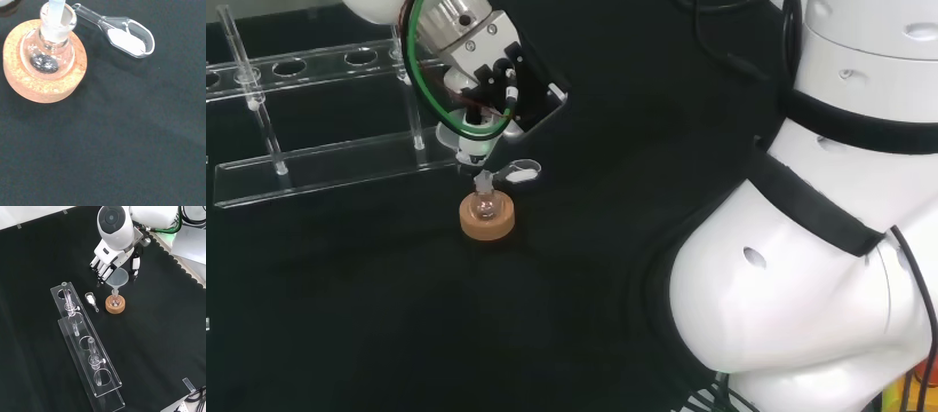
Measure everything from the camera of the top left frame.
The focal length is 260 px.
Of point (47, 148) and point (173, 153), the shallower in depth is point (47, 148).
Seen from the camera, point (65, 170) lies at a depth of 25.0 centimetres.
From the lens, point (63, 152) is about 25.4 centimetres away.
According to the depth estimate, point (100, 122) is 27.8 centimetres from the camera.
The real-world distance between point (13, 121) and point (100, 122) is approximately 8.8 centimetres.
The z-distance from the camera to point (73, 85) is 25.0 centimetres.
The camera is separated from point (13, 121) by 24.6 centimetres.
